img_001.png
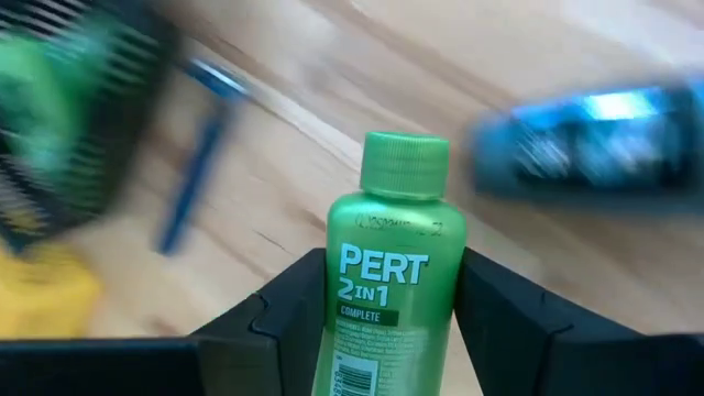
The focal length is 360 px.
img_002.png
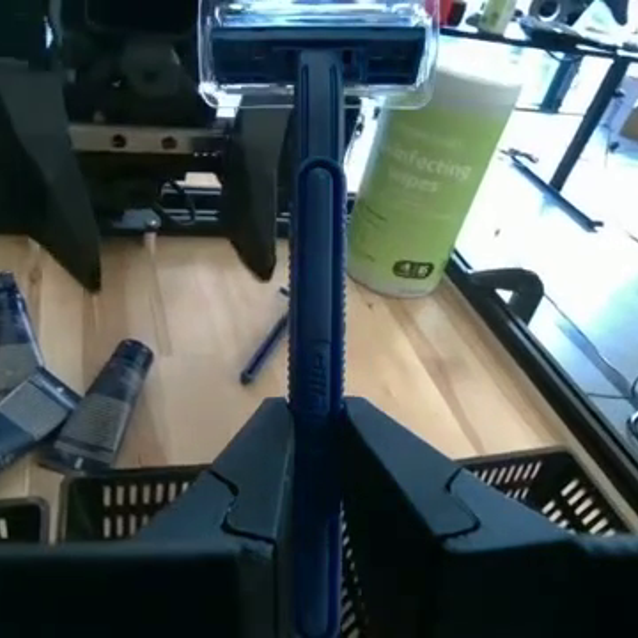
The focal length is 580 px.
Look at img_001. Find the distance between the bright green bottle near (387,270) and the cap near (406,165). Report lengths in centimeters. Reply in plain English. Straight-line distance, the bright green bottle near (387,270) to the cap near (406,165): 2.5 cm.
